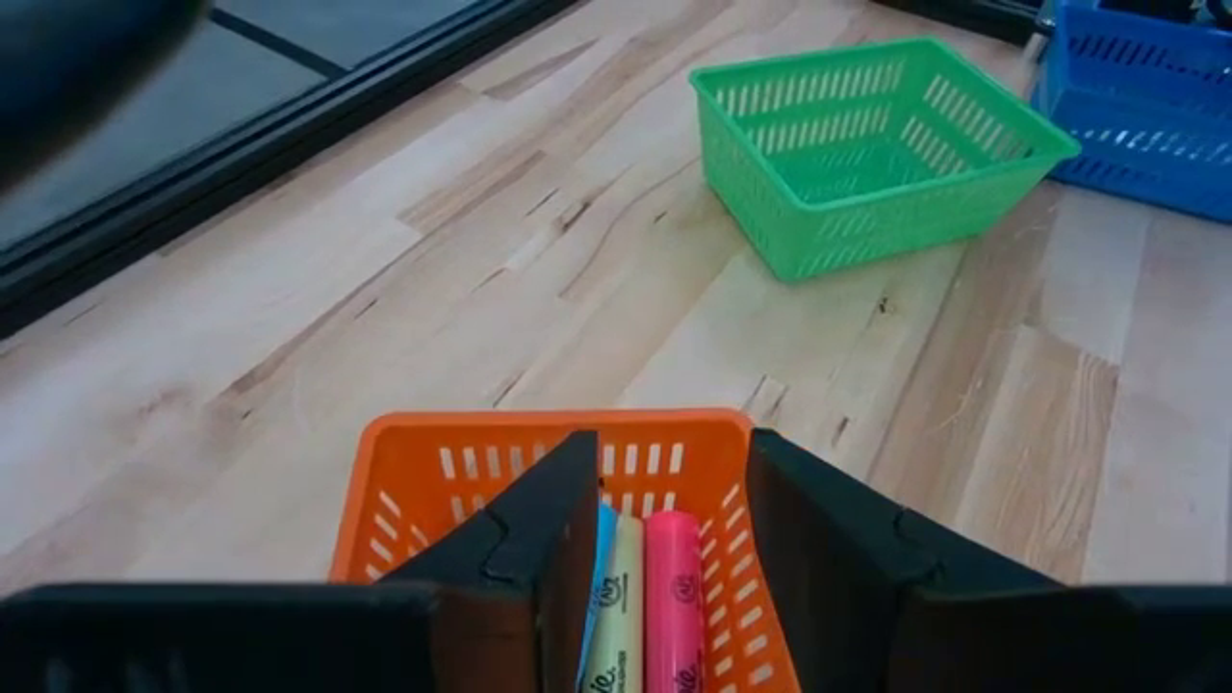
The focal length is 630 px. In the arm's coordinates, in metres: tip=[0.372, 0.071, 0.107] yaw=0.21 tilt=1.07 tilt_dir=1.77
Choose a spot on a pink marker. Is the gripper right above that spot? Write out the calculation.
Pink marker: pixel (672, 607)
Going straight down, the gripper lands at: (650, 636)
Offset right in the picture: about 0.007 m
Offset up in the picture: about 0.008 m
Picture right, in the arm's axes = (cos(yaw), sin(yaw)) = (cos(0.21), sin(0.21)) = (0.978, 0.208)
Picture up, in the arm's axes = (-sin(yaw), cos(yaw)) = (-0.208, 0.978)
Move = offset right * picture right + offset up * picture up = 0.007 * (0.978, 0.208) + 0.008 * (-0.208, 0.978) = (0.005, 0.009) m
Target = tip + move = (0.372, 0.071) + (0.005, 0.009) = (0.377, 0.080) m
Length of the move = sqrt(0.005^2 + 0.009^2) = 0.010 m
Lined up (within 0.02 m)? 0.010 < 0.02, so yes
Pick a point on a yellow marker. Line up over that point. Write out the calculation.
Yellow marker: pixel (626, 607)
Going straight down, the gripper lands at: (650, 636)
Offset right in the picture: about -0.008 m
Offset up in the picture: about 0.008 m
Picture right, in the arm's axes = (cos(yaw), sin(yaw)) = (cos(0.21), sin(0.21)) = (0.978, 0.208)
Picture up, in the arm's axes = (-sin(yaw), cos(yaw)) = (-0.208, 0.978)
Move = offset right * picture right + offset up * picture up = -0.008 * (0.978, 0.208) + 0.008 * (-0.208, 0.978) = (-0.009, 0.006) m
Target = tip + move = (0.372, 0.071) + (-0.009, 0.006) = (0.363, 0.077) m
Length of the move = sqrt((-0.009)^2 + 0.006^2) = 0.011 m
Already lined up (within 0.02 m)? 0.011 < 0.02, so yes
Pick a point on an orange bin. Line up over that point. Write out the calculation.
Orange bin: pixel (403, 489)
Going straight down, the gripper lands at: (650, 636)
Offset right in the picture: about -0.074 m
Offset up in the picture: about 0.033 m
Picture right, in the arm's axes = (cos(yaw), sin(yaw)) = (cos(0.21), sin(0.21)) = (0.978, 0.208)
Picture up, in the arm's axes = (-sin(yaw), cos(yaw)) = (-0.208, 0.978)
Move = offset right * picture right + offset up * picture up = -0.074 * (0.978, 0.208) + 0.033 * (-0.208, 0.978) = (-0.079, 0.017) m
Target = tip + move = (0.372, 0.071) + (-0.079, 0.017) = (0.293, 0.088) m
Length of the move = sqrt((-0.079)^2 + 0.017^2) = 0.081 m
Already lined up (within 0.02 m)? 0.081 >= 0.02, so no
